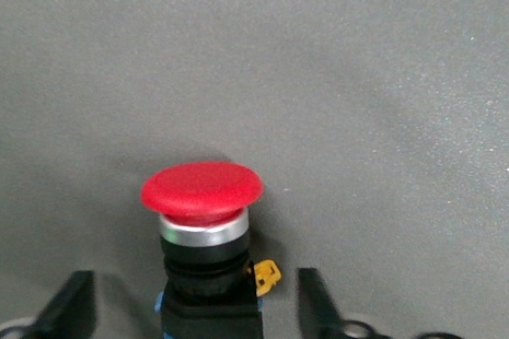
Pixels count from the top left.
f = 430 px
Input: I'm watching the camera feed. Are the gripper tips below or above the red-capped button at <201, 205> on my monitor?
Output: Below.
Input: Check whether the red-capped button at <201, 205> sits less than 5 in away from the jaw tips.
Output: Yep.
